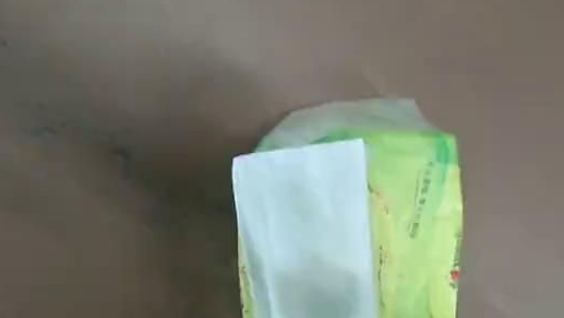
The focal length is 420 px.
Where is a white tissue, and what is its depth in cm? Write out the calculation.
Position in the image: (301, 197)
Endpoints: (253, 302), (374, 291)
Span in pixels = sqrt((374 - 253)^2 + (302 - 291)^2) = 121 px
Actual span ≈ 5.0 cm
Distance = focal length * actual span / span in pixels = 420 * 5.0 / 121 = 17.4 cm
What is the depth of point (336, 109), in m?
0.198
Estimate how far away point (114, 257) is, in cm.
20.7
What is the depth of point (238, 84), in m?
0.201
